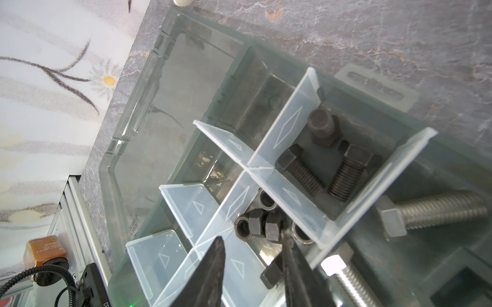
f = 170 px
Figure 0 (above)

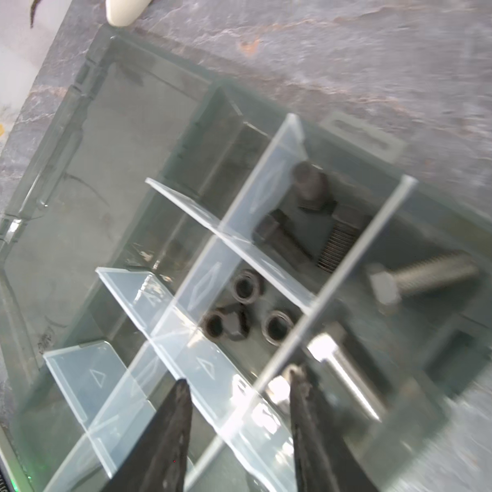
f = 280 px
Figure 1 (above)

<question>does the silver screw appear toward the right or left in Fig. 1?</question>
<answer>Right</answer>
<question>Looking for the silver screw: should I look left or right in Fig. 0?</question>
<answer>Right</answer>
